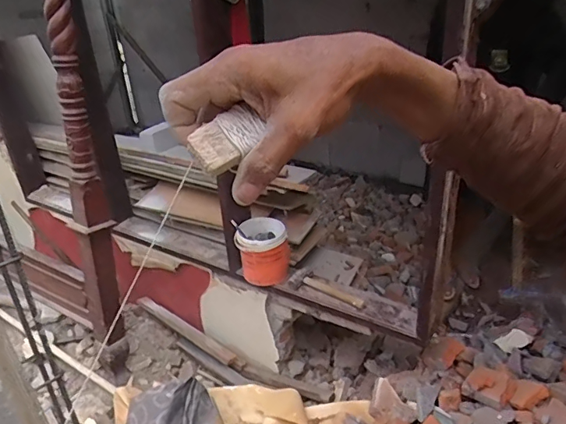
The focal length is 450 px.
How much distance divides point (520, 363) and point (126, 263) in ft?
5.634

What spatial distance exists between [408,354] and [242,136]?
6.014 ft

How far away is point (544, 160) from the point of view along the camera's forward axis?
312 mm

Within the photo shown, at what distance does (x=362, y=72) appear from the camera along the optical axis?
0.896ft

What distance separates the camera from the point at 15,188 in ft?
8.311

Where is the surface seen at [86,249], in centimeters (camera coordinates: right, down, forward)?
(-76.2, 14.6, 175.8)

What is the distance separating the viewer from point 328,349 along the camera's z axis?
2093 millimetres

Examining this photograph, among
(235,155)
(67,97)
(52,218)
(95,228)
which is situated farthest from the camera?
(52,218)

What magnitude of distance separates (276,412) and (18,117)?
6.485 ft

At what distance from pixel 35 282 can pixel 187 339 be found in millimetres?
723

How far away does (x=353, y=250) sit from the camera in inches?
111.89

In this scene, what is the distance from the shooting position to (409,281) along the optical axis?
2550mm

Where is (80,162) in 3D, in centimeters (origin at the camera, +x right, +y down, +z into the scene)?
(-74.0, -18.1, 166.2)

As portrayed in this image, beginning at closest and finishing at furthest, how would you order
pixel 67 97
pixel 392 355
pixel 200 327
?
pixel 67 97 → pixel 392 355 → pixel 200 327

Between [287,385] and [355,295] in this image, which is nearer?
[355,295]

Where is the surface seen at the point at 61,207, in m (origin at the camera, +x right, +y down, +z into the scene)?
(-1.169, -0.023, 2.395)

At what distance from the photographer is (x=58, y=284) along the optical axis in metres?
2.036

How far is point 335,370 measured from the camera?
197.6 centimetres

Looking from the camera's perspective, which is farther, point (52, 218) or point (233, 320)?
point (52, 218)

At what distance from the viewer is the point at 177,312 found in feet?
7.127

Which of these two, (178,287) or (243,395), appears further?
(178,287)

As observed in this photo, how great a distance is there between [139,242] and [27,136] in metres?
0.956

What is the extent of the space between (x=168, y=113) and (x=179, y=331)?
197.1 centimetres
